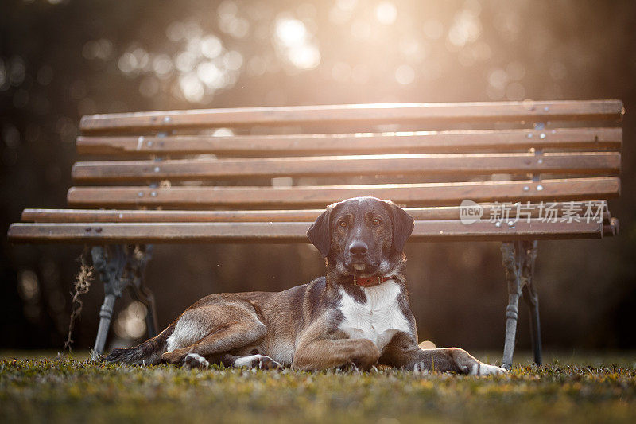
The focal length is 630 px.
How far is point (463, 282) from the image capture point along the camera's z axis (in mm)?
17203

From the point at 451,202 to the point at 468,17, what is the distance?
36.9ft

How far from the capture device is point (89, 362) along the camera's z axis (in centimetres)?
528

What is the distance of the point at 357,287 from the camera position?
5.20 metres

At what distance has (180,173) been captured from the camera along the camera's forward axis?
6910mm

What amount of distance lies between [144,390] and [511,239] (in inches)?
150

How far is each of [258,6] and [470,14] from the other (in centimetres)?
602

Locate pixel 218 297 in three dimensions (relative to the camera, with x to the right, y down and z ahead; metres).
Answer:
(-0.95, 0.81, 6.00)

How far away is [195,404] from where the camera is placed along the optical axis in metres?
2.95

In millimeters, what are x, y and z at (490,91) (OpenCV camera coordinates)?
(4476, -3128, 16375)

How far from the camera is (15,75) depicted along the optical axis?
18.1 m

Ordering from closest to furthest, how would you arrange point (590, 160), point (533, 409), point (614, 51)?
1. point (533, 409)
2. point (590, 160)
3. point (614, 51)

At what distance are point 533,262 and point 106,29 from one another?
15011mm

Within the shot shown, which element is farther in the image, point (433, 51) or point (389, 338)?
point (433, 51)

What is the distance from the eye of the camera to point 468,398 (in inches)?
125

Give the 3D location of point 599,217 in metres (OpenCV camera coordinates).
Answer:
(2.56, 0.05, 5.74)

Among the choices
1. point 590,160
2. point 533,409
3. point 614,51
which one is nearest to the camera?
point 533,409

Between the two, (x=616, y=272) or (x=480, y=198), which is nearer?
(x=480, y=198)

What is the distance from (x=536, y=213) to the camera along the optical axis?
593 centimetres

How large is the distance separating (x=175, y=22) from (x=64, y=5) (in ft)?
9.78

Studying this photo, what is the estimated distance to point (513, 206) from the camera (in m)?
5.95

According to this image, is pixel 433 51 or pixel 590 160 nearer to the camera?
pixel 590 160

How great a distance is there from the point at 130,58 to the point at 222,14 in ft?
9.57
